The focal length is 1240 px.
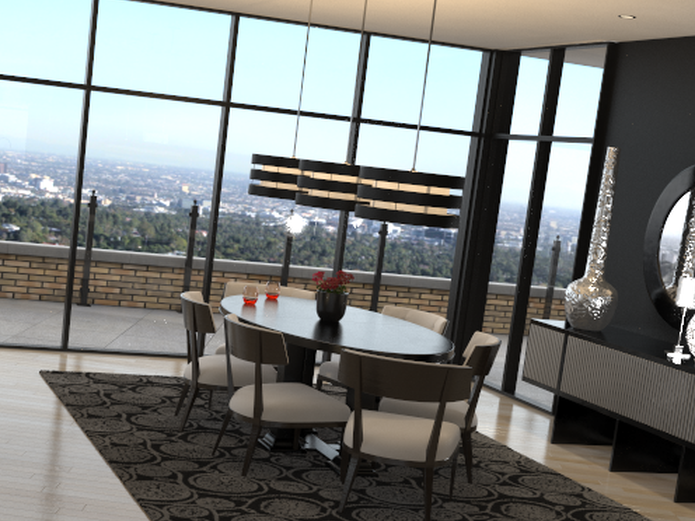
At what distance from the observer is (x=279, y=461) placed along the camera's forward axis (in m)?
6.78

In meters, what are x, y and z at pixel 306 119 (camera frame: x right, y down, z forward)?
(-0.34, -1.12, 10.01)

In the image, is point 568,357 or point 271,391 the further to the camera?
point 568,357

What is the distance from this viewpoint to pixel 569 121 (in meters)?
9.55

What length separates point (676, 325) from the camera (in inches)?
321

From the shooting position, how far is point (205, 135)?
31.9 ft

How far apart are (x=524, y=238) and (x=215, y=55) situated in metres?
2.81

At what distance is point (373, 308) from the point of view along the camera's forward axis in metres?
10.4

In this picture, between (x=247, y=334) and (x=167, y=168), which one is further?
(x=167, y=168)

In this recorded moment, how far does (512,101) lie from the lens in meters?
10.4

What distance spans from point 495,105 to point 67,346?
4.03 m

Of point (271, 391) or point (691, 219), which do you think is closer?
point (271, 391)

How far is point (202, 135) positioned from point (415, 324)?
118 inches

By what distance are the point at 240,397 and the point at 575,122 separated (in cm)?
409

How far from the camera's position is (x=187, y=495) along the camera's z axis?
5.87 meters

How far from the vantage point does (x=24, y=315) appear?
935 centimetres

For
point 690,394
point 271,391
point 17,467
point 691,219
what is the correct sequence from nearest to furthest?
point 17,467 → point 271,391 → point 690,394 → point 691,219

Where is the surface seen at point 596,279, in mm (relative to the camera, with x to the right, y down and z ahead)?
(1632, 133, 8372)

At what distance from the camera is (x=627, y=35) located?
8712 mm

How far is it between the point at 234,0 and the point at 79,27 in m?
1.25

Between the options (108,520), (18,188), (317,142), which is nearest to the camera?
(108,520)

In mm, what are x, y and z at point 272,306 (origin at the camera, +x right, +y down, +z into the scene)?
(-462, 280, 7590)

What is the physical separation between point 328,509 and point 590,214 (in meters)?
4.01
